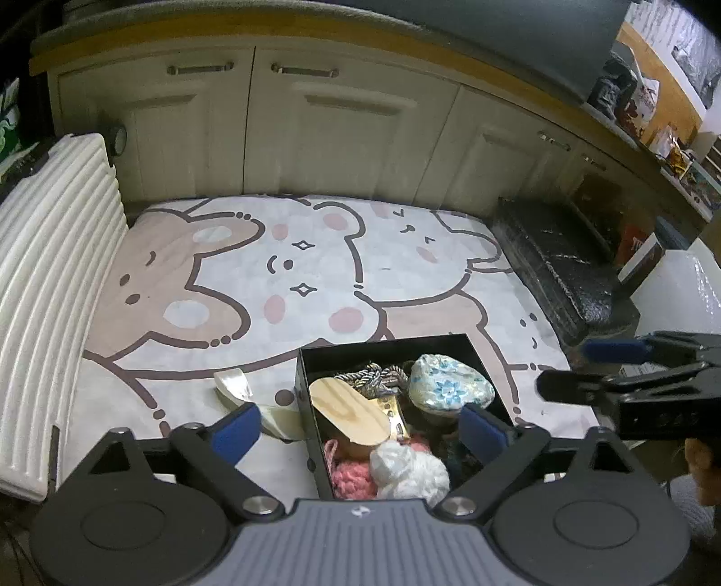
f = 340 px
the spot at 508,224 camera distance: 588 millimeters
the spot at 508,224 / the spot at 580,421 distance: 384 millimeters
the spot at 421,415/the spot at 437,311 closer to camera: The spot at 421,415
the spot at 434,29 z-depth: 368 millimeters
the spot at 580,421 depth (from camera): 379 millimeters
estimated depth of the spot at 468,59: 422 millimeters
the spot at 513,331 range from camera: 466 millimeters
